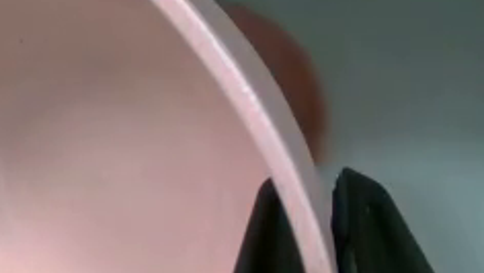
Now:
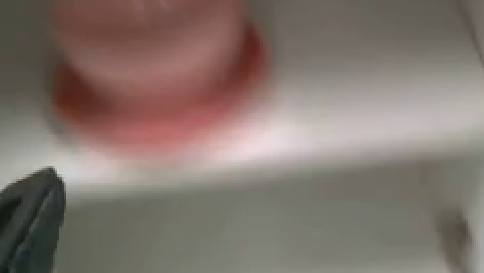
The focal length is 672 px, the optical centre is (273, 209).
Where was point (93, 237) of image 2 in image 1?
out of view
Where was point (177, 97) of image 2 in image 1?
hidden
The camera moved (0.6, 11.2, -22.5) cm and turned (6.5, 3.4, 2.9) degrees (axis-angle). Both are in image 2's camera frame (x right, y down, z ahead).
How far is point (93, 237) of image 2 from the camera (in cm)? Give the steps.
In image 1: out of view, so can't triangulate
Depth by eye ≈ 77.2 cm
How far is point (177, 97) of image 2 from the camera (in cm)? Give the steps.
In image 1: hidden, so can't triangulate
Depth by eye ≈ 47.7 cm
